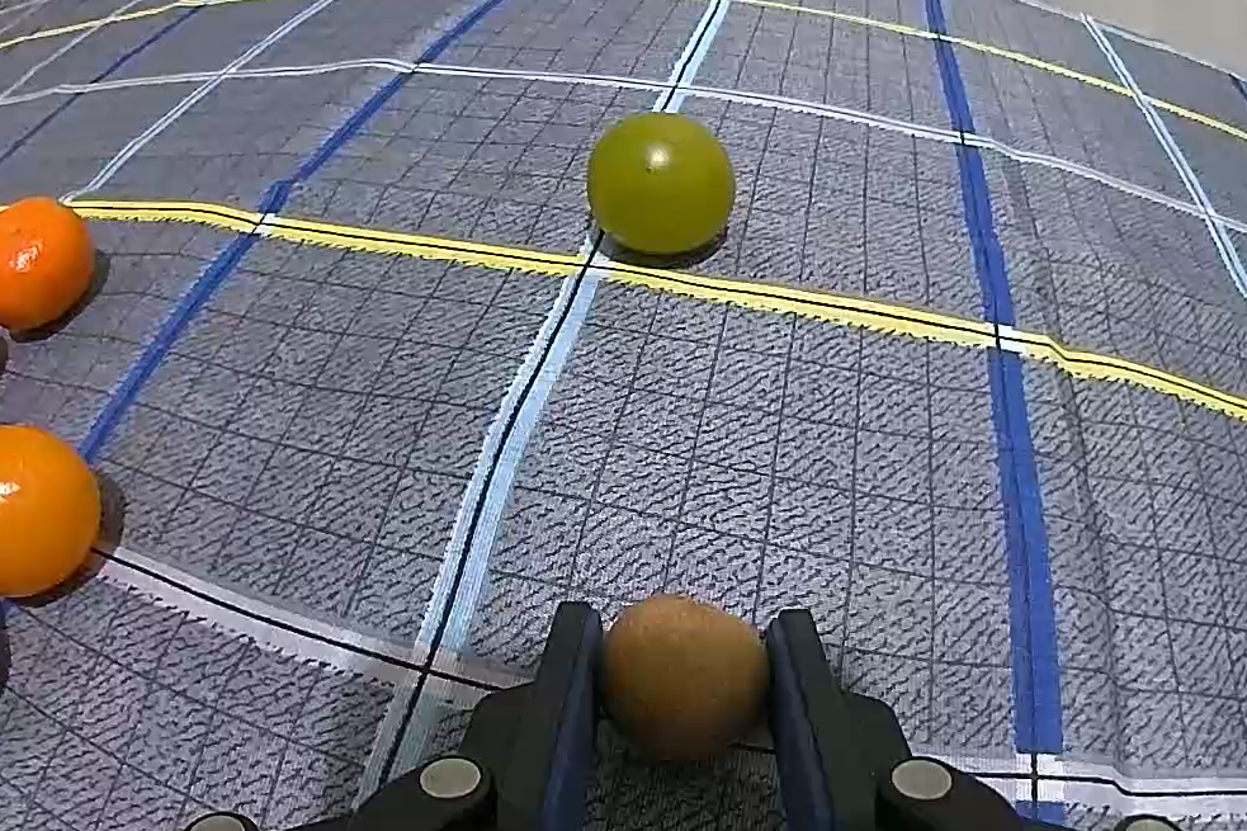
Would the green fruit @ <659, 183> need a longer hook than the brown kiwi to pull it in to the camera?
(1) no
(2) yes
2
If a sensor reports each object's distance from the lens in meters, which reading would be higher, the brown kiwi or the green fruit @ <659, 183>?
(1) the green fruit
(2) the brown kiwi
1
